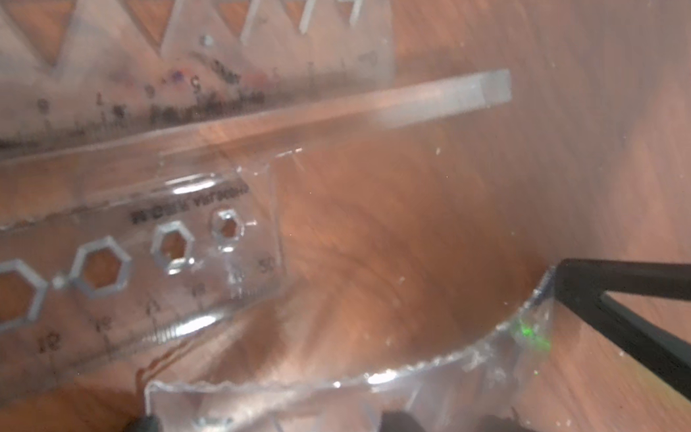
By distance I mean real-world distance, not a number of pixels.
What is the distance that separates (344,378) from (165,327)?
5.5 centimetres

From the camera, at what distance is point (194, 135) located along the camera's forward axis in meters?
0.091

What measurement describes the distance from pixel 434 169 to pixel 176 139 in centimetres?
7.8

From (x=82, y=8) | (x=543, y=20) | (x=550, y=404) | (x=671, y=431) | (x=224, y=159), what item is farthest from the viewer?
(x=671, y=431)

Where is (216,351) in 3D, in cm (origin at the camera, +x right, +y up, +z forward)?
(-3.1, -3.0, 10.3)

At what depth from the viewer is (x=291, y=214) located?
4.32 inches

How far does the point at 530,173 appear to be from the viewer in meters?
0.167

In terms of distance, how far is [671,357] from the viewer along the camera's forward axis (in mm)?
166

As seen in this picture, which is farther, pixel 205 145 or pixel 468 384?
pixel 468 384

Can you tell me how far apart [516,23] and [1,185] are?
15.2 centimetres

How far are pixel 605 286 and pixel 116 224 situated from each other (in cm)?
16.6

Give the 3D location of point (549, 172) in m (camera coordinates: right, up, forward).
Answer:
(0.072, 0.016, 0.174)

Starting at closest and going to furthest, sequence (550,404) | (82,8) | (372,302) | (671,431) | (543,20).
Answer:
1. (82,8)
2. (372,302)
3. (543,20)
4. (550,404)
5. (671,431)

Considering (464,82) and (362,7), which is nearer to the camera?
(362,7)

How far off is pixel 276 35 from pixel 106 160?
0.046 metres

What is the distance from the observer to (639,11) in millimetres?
196

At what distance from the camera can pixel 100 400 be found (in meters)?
0.089

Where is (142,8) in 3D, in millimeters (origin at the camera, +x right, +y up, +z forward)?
(-41, 39, 80)

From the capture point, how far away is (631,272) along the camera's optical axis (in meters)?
0.174

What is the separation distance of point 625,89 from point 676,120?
2.00 inches

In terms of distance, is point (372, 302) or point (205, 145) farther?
point (372, 302)

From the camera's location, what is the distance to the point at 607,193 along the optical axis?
20.1 cm

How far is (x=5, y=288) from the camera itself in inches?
2.94
